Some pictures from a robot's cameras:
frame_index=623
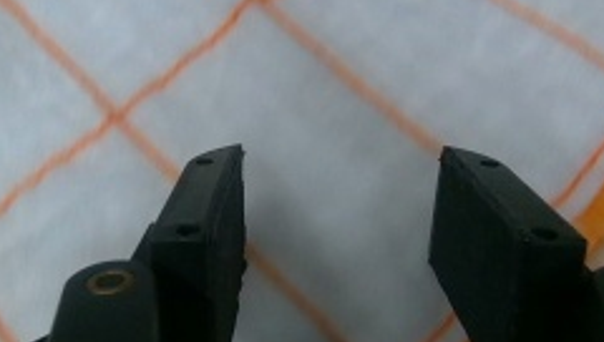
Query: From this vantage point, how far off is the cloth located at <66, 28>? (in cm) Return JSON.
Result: {"answer_cm": 13.5}
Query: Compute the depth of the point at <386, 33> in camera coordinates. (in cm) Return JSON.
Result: {"answer_cm": 13.6}
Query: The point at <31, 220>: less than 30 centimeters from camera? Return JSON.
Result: {"answer": true}
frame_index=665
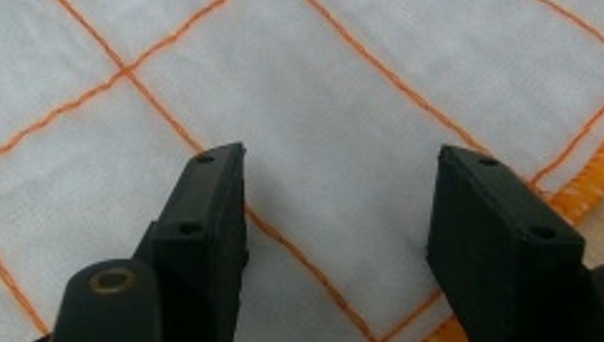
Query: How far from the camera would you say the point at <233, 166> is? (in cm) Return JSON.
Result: {"answer_cm": 8.7}
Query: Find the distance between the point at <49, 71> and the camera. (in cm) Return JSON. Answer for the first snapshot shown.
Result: {"answer_cm": 13.0}
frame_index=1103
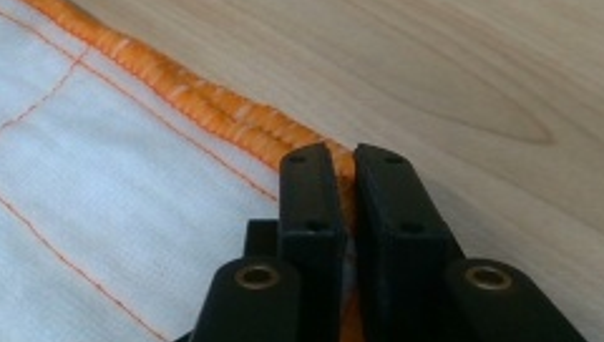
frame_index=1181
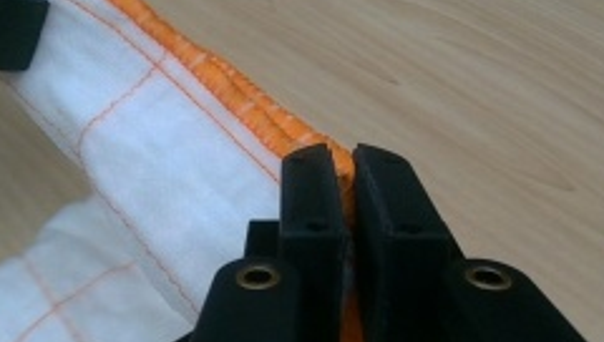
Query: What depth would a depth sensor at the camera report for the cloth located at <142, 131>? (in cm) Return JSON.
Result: {"answer_cm": 12.5}
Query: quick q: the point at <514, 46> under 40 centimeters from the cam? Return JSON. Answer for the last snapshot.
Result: {"answer": true}
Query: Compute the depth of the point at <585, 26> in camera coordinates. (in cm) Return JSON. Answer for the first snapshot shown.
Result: {"answer_cm": 13.8}
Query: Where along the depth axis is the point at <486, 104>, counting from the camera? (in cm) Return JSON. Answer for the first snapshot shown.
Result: {"answer_cm": 12.8}
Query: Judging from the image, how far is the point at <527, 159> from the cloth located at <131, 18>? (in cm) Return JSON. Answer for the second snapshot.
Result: {"answer_cm": 9.8}
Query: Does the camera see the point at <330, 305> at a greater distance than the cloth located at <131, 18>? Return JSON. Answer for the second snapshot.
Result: {"answer": false}
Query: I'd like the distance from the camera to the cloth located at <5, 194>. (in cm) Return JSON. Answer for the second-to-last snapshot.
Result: {"answer_cm": 10.0}
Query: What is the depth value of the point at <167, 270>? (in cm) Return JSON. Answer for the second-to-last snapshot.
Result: {"answer_cm": 9.3}
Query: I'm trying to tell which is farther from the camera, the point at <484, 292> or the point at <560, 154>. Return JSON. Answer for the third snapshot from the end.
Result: {"answer": "point at <560, 154>"}
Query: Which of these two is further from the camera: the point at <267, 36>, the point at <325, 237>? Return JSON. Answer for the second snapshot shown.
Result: {"answer": "point at <267, 36>"}
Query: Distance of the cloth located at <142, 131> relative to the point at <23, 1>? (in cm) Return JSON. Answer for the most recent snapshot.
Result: {"answer_cm": 5.0}
